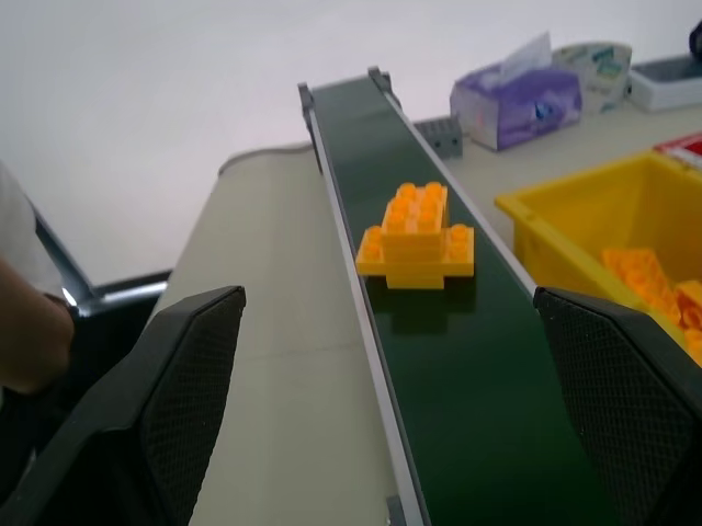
What depth would a depth sensor at the camera report for the spot at x=626, y=398? Answer: roughly 0.069 metres
For the block at x=416, y=231 and the spot at x=593, y=319, whose distance to the camera is larger? Answer: the block at x=416, y=231
How far does the spot at x=337, y=343 lie from the point of view of this shot? Answer: roughly 0.317 metres
Along the viewing direction, how far away is the spot at x=219, y=237? Answer: roughly 0.470 metres
Could you tell me how far apart the spot at x=364, y=87 and the block at x=416, y=231 really are? Answer: roughly 0.411 metres
